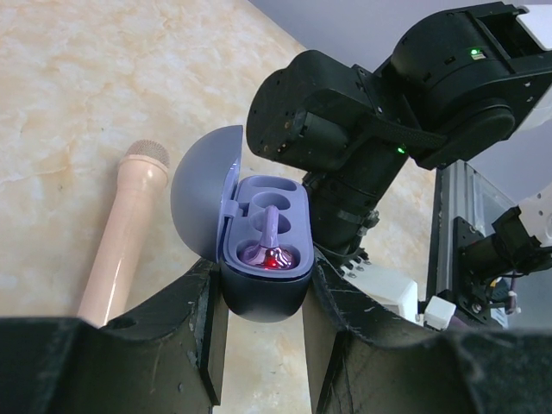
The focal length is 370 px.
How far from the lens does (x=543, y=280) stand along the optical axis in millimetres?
740

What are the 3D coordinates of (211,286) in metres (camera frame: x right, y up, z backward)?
(-0.019, -0.023, -0.107)

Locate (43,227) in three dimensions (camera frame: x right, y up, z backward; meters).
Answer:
(-0.198, -0.017, -0.308)

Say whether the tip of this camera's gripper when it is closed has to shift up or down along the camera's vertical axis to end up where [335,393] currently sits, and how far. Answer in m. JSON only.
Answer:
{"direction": "down", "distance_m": 0.021}

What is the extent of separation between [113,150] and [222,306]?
0.312 meters

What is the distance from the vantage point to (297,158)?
236mm

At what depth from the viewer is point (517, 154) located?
80.4 cm

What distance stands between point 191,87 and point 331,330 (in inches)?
18.60

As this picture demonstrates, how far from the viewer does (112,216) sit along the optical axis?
1.038ft

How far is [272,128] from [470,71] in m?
0.117

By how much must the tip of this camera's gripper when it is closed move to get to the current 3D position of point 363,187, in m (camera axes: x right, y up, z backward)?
(0.068, 0.033, -0.123)

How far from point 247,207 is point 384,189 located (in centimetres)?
18.0

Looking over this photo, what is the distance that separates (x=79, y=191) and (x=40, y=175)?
3.6 centimetres

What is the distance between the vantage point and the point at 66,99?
385 mm

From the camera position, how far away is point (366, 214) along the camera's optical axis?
0.290 m

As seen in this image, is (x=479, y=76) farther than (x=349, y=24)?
No

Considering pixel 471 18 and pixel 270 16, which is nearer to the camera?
pixel 471 18

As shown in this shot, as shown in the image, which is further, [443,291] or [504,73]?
[443,291]

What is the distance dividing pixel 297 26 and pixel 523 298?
2.206 feet

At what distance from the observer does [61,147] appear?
1.165 feet

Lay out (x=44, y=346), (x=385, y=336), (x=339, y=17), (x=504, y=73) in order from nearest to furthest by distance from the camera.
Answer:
(x=44, y=346), (x=385, y=336), (x=504, y=73), (x=339, y=17)

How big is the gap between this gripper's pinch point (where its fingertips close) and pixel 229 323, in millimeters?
228

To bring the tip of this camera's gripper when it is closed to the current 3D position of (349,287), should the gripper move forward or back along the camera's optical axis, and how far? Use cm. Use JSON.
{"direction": "back", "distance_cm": 4.8}

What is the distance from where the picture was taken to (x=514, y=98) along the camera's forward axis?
0.726 ft

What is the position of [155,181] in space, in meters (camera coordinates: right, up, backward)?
(-0.113, 0.024, -0.345)

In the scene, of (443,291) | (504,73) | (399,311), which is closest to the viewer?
(504,73)

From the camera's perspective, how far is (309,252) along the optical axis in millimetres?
111
